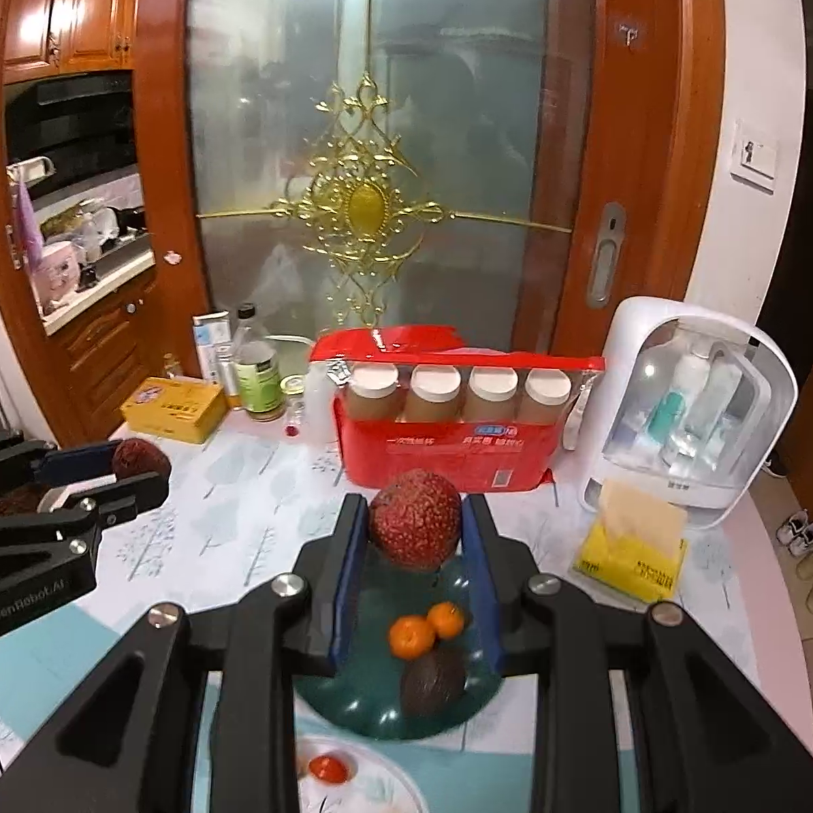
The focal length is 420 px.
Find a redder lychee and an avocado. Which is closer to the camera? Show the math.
Redder lychee: at (416, 517), depth ≈ 12.0 cm
Avocado: at (433, 681), depth ≈ 30.9 cm
Comparison: 12.0 < 30.9
Closer to the camera: redder lychee
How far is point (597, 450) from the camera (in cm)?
47.3
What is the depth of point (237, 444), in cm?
62.5
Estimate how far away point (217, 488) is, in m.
0.550
